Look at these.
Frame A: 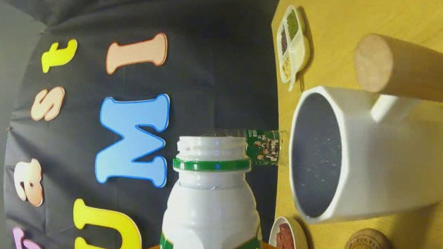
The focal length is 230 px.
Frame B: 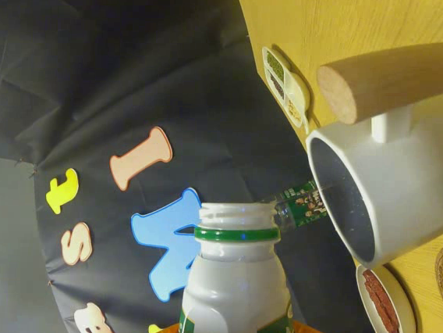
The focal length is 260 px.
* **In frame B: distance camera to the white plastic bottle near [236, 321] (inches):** 3.1
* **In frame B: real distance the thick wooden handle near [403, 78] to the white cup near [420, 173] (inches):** 2.0
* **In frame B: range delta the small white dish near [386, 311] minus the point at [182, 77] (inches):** -28.4
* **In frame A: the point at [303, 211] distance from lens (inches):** 4.8
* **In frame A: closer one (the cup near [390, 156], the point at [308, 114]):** cup near [390, 156]
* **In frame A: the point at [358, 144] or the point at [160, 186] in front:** point at [358, 144]
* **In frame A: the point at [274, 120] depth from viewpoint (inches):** 30.5
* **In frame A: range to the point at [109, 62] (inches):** 35.1
